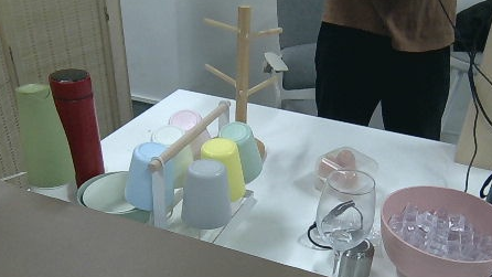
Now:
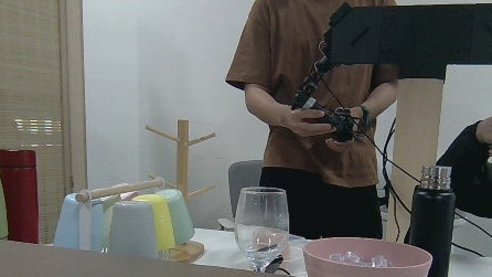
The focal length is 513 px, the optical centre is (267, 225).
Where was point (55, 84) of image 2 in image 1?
out of view
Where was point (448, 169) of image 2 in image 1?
out of view
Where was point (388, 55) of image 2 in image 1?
out of view
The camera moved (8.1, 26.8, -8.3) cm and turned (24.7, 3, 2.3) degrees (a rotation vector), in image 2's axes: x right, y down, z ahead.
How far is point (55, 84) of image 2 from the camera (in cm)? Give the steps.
Match in image 1: out of view, so can't triangulate
Estimated depth ≈ 190.5 cm
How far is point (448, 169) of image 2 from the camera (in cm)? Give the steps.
Match in image 1: out of view, so can't triangulate
Estimated depth ≈ 85.4 cm
